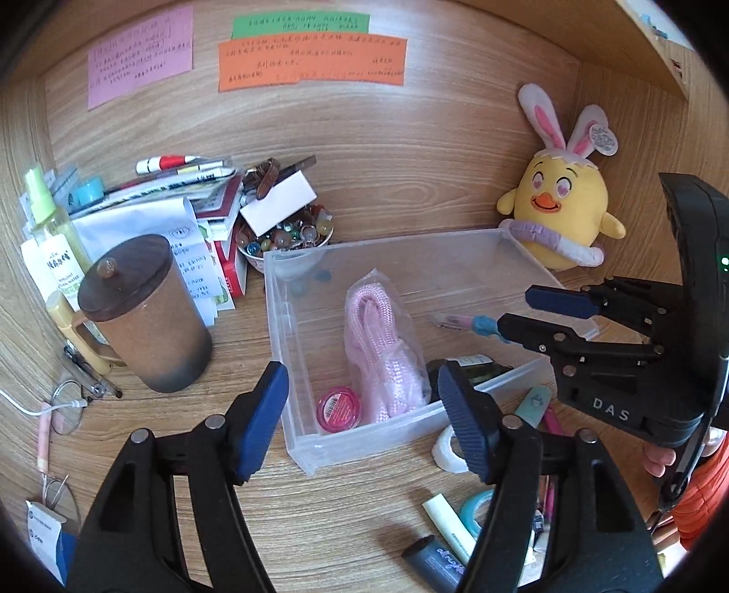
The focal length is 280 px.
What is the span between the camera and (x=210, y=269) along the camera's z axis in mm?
241

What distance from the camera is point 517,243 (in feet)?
0.883

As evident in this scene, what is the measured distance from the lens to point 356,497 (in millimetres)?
158

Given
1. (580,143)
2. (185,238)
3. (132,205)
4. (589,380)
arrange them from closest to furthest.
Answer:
1. (589,380)
2. (132,205)
3. (185,238)
4. (580,143)

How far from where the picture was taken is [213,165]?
0.735 ft

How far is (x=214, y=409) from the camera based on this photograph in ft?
0.647

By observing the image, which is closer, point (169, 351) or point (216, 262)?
point (169, 351)

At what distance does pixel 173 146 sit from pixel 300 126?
0.155 metres

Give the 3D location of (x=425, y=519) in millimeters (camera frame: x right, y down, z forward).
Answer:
(43, 157, 146)

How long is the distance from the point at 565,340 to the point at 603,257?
288mm

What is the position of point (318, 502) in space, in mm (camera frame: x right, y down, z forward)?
(-32, 144, 154)

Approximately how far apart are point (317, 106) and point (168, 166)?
181 millimetres

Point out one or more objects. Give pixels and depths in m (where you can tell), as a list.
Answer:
- bagged pink rope (383, 347)
- clear plastic bin (292, 319)
- small round pink jar (340, 407): 0.191 m

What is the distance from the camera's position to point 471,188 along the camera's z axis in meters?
0.388

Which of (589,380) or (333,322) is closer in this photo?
(589,380)

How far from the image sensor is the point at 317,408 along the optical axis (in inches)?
7.69

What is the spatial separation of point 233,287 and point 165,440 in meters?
0.220

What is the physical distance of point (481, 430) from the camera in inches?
2.77
